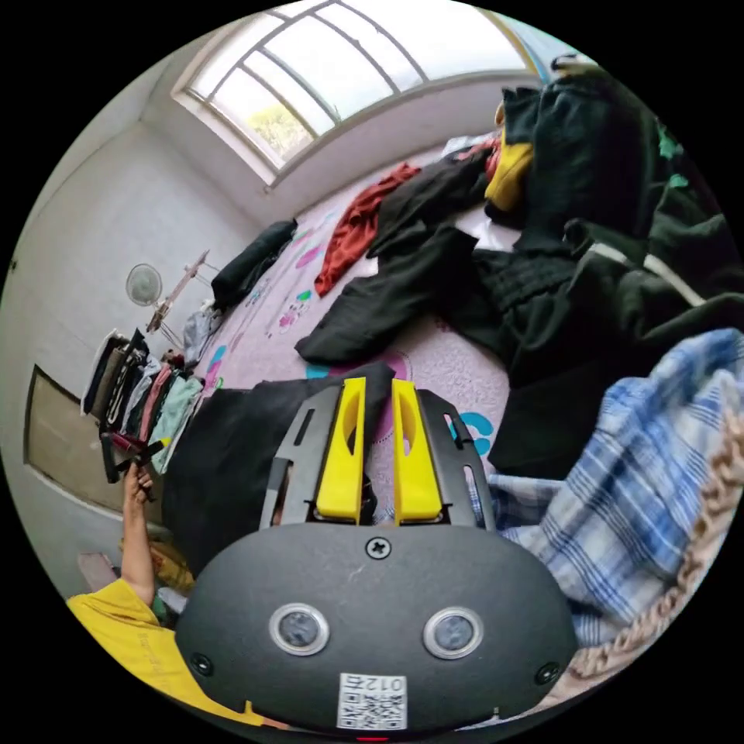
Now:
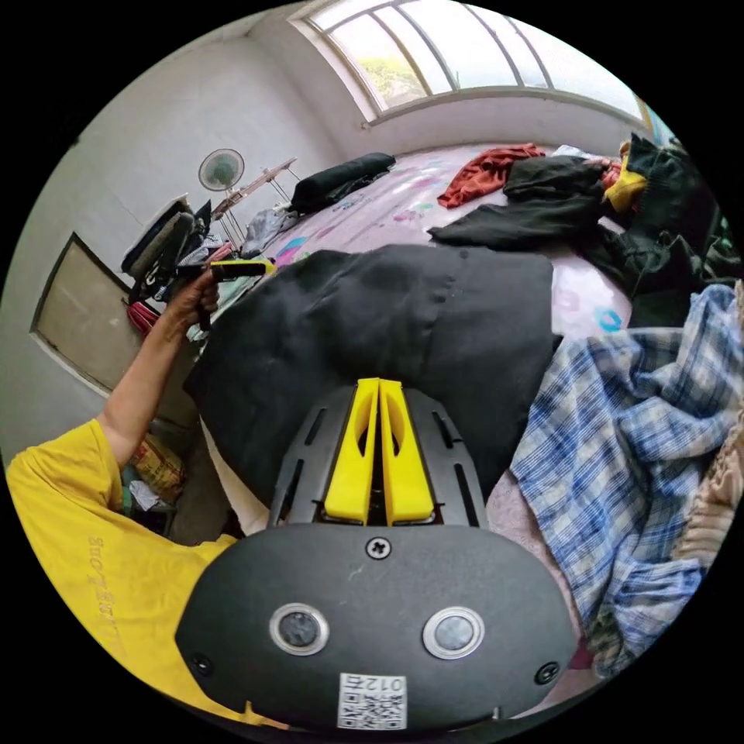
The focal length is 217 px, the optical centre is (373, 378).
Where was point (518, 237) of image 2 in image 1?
[364, 342]
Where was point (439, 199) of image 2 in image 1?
[316, 283]
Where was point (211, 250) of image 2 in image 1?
[153, 377]
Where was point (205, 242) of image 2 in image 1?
[146, 371]
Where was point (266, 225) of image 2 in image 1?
[198, 329]
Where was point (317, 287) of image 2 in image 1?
[222, 439]
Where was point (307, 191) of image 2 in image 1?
[222, 288]
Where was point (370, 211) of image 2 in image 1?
[267, 311]
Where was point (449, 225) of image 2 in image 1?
[314, 331]
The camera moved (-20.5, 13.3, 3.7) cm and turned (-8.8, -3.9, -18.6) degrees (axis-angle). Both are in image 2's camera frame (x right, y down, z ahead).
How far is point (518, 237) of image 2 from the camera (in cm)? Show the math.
Match in image 1: (364, 342)
Lens distortion: too large to triangulate
Depth by eye: about 26.6 cm
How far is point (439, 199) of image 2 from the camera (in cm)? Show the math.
Match in image 1: (316, 283)
Lens distortion: too large to triangulate
Depth by eye: about 48.1 cm
